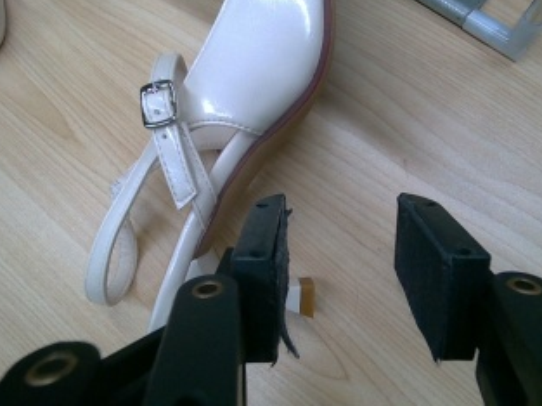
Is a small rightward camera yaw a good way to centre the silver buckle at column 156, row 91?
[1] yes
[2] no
2
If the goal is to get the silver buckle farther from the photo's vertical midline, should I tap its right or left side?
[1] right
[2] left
1
